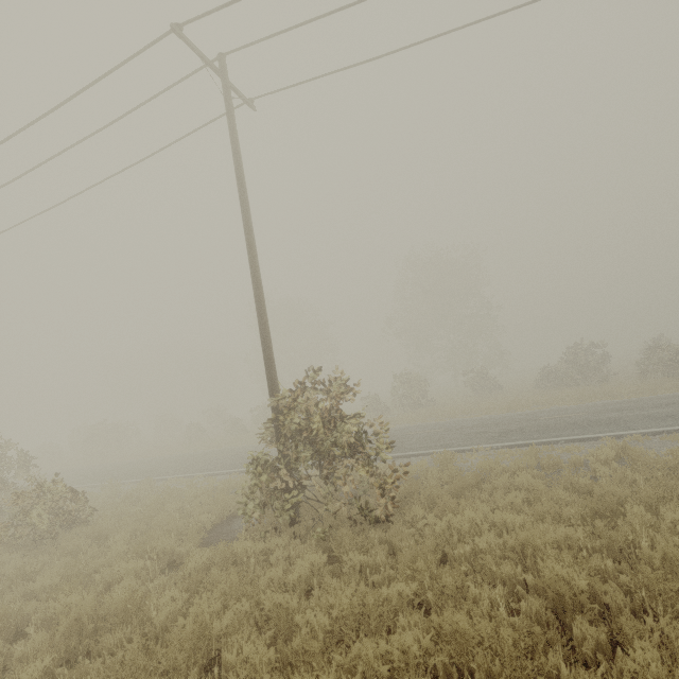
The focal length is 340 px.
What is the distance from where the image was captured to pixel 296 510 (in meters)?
7.78

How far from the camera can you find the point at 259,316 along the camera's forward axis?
825 centimetres

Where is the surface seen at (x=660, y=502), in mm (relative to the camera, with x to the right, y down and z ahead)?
(5712, 2899, 6043)

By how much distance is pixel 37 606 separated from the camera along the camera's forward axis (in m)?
6.11

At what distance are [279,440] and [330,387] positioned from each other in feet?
5.95

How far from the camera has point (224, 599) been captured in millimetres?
5145

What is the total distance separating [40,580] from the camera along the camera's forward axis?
22.1ft

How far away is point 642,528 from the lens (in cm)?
521

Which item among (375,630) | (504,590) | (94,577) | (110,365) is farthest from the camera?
(110,365)

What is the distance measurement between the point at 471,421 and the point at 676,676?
1478 cm

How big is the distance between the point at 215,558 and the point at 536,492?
6573 millimetres

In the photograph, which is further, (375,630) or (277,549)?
(277,549)

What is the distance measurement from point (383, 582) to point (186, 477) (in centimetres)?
1350

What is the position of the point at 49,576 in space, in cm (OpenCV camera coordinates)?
(-604, 494, 707)

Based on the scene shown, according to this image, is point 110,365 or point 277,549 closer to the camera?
point 277,549

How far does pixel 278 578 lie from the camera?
563 centimetres

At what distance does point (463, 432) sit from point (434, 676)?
38.7 ft

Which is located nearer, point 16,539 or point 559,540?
point 559,540

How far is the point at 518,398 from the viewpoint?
22.8 metres

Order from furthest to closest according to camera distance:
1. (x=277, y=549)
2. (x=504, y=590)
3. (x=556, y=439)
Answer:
(x=556, y=439) > (x=277, y=549) > (x=504, y=590)

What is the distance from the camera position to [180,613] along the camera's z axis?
17.5ft

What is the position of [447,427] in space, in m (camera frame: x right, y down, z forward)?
(5.30, 4.31, 16.70)

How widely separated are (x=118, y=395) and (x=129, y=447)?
28853mm
